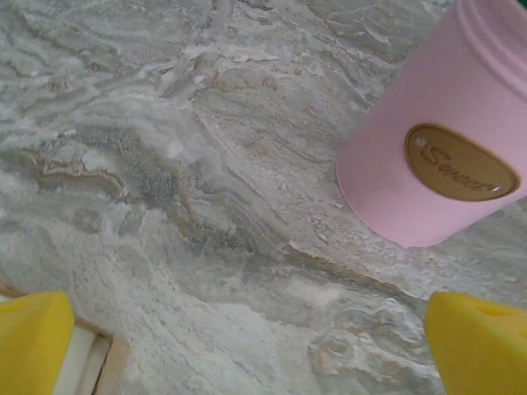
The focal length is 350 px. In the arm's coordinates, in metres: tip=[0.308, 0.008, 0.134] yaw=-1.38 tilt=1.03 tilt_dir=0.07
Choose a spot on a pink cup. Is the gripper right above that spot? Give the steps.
Pink cup: at (428, 161)
Spot straight below the gripper: (204, 360)
Offset right in the image ≈ 0.106 m
Offset up in the image ≈ 0.091 m
Image right, in the arm's axes = (cos(yaw), sin(yaw)) = (cos(-1.38), sin(-1.38)) = (0.190, -0.982)
Image up, in the arm's axes = (-sin(yaw), cos(yaw)) = (0.982, 0.190)
Move = offset right × image right + offset up × image up = 0.106 × (0.190, -0.982) + 0.091 × (0.982, 0.190) = (0.110, -0.087) m
New position = tip + move = (0.308, 0.008) + (0.110, -0.087) = (0.418, -0.079) m
Length of the move = √(0.110² + (-0.087)²) = 0.140 m
Lined up (within 0.02 m)? 0.140 ≥ 0.02, so no
